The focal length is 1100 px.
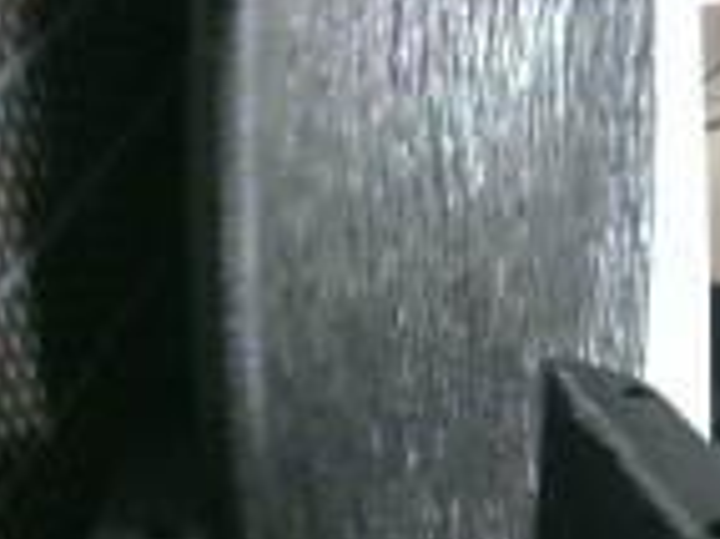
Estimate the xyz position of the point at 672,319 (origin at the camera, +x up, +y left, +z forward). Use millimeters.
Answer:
(-23, -133, 474)

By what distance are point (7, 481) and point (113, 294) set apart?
21 millimetres

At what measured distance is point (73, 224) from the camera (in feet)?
0.301

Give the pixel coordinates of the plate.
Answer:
(425, 334)

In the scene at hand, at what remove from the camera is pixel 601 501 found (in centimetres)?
8.8

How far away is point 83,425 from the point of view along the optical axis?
3.45 inches

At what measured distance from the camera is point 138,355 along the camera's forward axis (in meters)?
0.091

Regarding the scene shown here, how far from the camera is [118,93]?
0.320ft

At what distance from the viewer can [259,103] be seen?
66 millimetres

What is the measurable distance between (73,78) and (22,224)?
14 millimetres

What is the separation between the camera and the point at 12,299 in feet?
0.279

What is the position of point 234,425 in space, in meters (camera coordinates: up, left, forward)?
(-0.010, 0.008, 0.066)

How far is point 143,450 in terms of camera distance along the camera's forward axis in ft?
0.277
